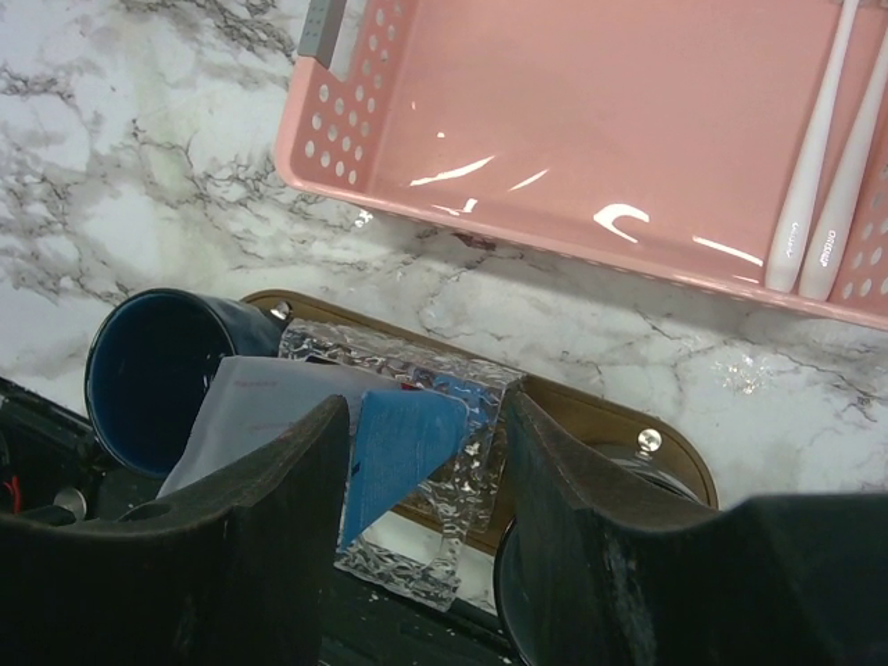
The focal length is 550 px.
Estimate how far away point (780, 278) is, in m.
0.280
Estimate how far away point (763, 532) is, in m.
0.033
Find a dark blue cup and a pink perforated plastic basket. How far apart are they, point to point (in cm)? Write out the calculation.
Dark blue cup: pixel (158, 347), depth ≈ 29.1 cm
Pink perforated plastic basket: pixel (620, 135), depth ≈ 30.6 cm
Difference in the image plane ≈ 28.0 cm
Depth difference = 30.6 − 29.1 = 1.5 cm
Distance = √(difference in the image plane² + depth difference²) = √(28.0² + 1.5²) = 28.0 cm
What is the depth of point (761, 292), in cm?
22.2
